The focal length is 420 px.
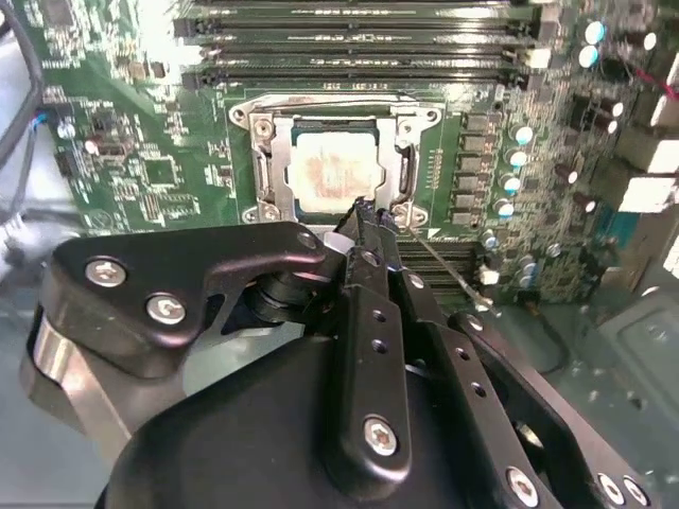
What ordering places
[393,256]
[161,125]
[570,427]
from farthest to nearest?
[161,125] → [393,256] → [570,427]

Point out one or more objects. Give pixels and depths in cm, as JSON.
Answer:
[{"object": "thin bright rod", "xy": [464, 284], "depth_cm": 24.8}]

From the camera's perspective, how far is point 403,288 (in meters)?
0.119

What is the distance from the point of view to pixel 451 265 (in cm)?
24.9

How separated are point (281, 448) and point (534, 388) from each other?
6.6 centimetres

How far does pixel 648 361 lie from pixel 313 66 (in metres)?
0.202

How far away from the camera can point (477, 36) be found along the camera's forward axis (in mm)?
184

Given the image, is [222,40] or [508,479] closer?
[508,479]

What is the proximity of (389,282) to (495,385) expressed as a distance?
0.042m

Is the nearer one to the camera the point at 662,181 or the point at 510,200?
the point at 662,181

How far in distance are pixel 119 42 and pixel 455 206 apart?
7.09 inches

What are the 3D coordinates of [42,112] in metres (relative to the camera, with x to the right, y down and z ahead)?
(-0.134, -0.063, 0.189)

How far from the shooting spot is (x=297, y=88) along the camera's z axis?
197mm

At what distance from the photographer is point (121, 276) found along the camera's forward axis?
71 mm

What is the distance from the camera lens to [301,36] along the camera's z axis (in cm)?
18.4

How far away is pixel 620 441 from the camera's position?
0.621ft

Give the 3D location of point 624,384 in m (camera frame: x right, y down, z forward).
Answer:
(0.134, 0.062, 0.195)

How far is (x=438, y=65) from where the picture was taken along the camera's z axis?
19.2cm
